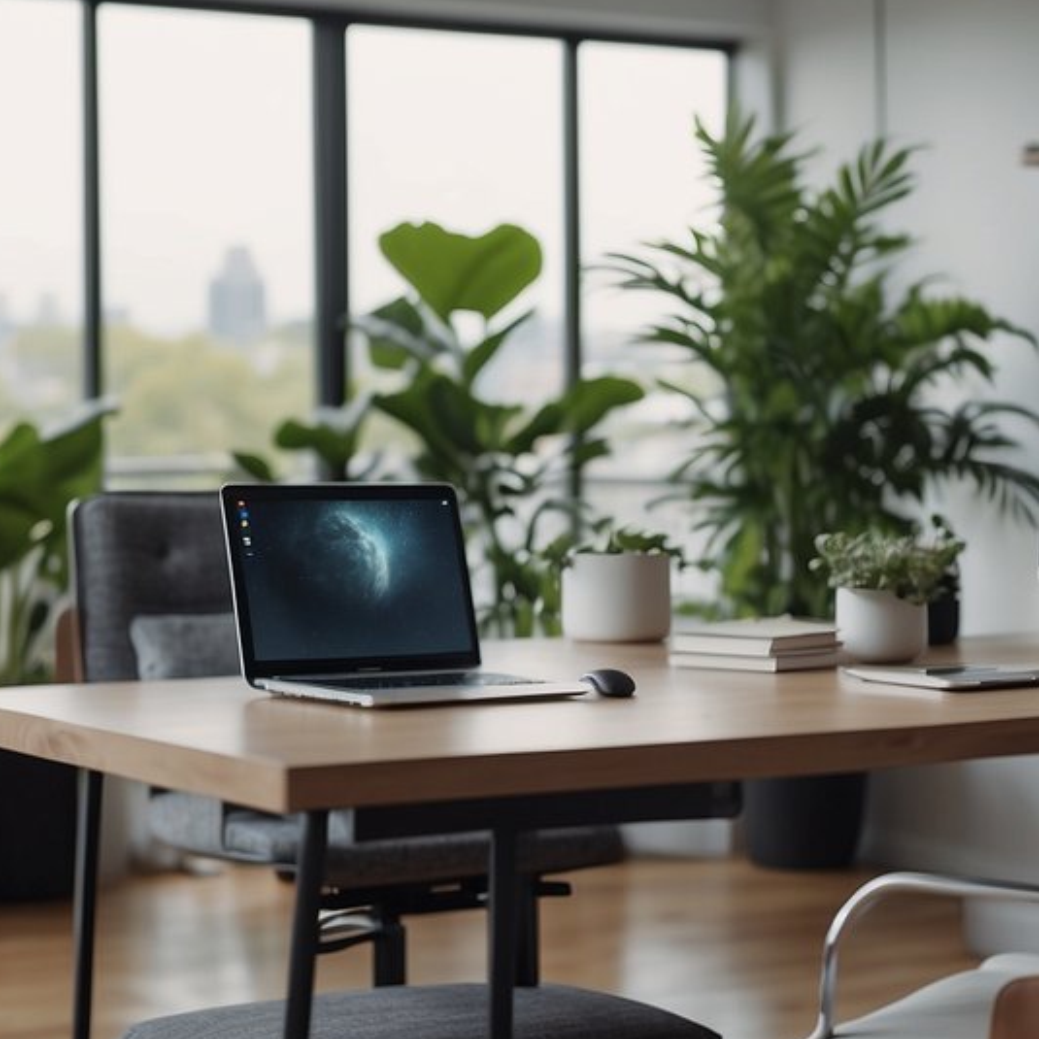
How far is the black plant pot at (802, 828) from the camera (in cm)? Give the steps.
Opposite edges: (736, 822), (864, 822)
True size ≈ 33.4 cm
Size in pixels = 864 - 736 = 128 px
Focal length ≈ 2450 px
Depth = focal length · true size / size in pixels = 2450 · 33.4 / 128 = 639.3 cm
